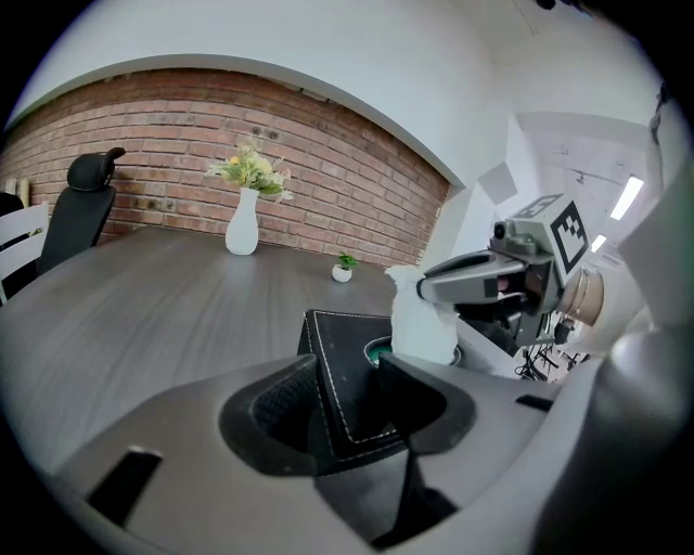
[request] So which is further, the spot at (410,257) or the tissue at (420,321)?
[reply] the spot at (410,257)
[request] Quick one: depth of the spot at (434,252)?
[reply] 102.8cm
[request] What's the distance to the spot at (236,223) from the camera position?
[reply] 42.4cm
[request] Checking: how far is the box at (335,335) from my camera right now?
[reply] 13.1cm
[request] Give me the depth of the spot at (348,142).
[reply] 61.4cm
